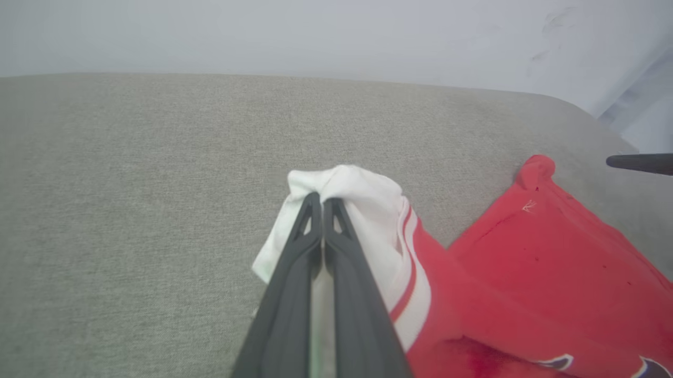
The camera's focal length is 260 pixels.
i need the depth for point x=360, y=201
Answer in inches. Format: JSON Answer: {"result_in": 4.3}
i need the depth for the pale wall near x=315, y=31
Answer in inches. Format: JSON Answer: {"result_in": 19.8}
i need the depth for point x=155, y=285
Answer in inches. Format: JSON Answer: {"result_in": 6.3}
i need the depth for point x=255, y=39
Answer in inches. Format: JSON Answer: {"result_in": 19.3}
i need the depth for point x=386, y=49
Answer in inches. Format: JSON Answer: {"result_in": 22.1}
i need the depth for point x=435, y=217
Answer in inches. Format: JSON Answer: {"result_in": 9.1}
